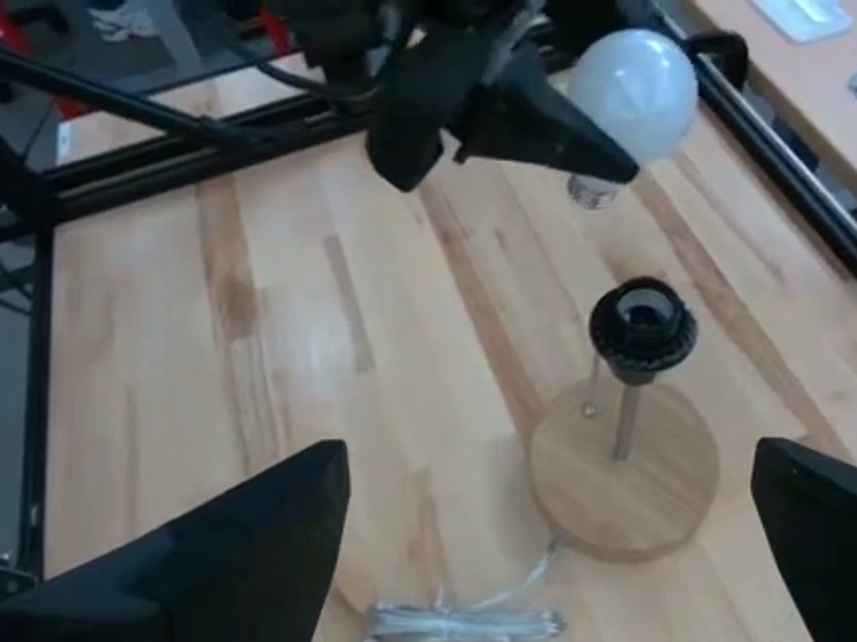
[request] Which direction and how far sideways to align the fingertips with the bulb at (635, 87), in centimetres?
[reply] right: 4.2
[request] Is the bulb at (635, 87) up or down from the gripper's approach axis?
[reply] up
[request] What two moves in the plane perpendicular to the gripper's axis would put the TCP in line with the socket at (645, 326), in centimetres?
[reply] right: 5.6, down: 4.4
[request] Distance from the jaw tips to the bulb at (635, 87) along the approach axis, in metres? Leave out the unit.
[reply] 0.205
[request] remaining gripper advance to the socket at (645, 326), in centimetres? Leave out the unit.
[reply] 21.7
